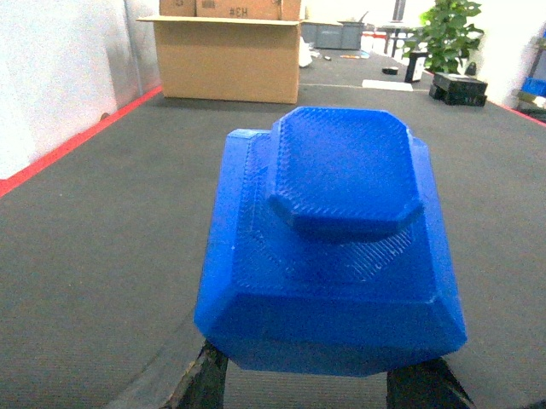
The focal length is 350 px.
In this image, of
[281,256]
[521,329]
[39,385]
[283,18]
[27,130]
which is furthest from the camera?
[283,18]

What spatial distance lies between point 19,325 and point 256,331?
1.315 feet

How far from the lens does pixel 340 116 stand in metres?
0.072

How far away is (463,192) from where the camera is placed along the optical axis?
645 millimetres

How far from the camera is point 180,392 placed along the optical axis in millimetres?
62

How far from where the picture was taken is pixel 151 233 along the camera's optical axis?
19.68 inches

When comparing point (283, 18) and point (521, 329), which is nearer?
point (521, 329)

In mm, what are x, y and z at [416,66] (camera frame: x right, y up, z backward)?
(626, 675, -1576)

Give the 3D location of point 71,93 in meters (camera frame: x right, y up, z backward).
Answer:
(-0.502, 0.290, -0.826)

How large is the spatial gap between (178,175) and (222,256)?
0.638 metres

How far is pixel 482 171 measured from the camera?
0.737m

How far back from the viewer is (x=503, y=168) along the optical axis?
2.496 feet

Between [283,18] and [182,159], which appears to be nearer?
[182,159]

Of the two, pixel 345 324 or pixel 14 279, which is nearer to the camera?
pixel 345 324

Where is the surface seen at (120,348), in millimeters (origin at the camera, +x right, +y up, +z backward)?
(-156, -132, -336)

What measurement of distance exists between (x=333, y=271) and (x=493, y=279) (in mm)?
459

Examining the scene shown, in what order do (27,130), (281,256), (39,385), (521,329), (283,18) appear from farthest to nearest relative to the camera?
(283,18) → (27,130) → (521,329) → (39,385) → (281,256)

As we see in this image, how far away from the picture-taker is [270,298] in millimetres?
62

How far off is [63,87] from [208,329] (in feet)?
3.072

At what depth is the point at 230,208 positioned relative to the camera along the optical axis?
68mm

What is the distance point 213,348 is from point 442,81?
1447mm

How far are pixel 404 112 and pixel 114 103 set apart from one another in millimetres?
911

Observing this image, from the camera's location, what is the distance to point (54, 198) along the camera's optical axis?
0.580 meters
